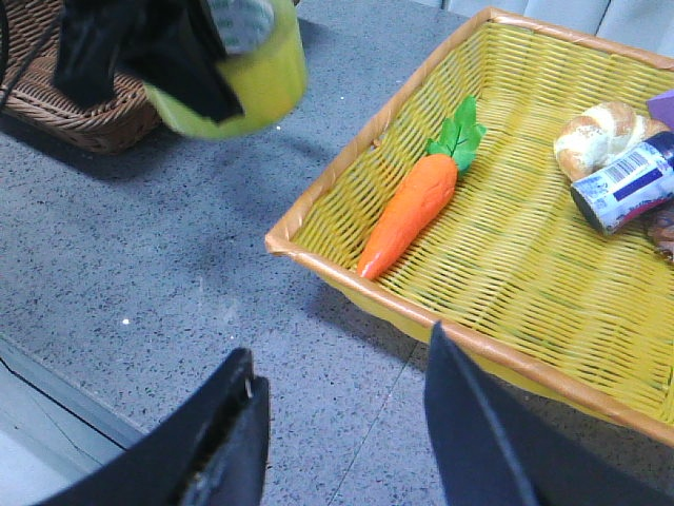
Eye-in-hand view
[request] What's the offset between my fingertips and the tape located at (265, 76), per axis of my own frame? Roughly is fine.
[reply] Left: 45 mm, then up: 54 mm, then forward: 223 mm
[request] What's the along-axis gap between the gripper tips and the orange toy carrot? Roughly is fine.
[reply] 282 mm
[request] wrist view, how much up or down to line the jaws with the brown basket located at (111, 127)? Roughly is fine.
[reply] Up: 11 mm
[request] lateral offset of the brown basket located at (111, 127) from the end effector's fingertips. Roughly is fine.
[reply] Left: 180 mm
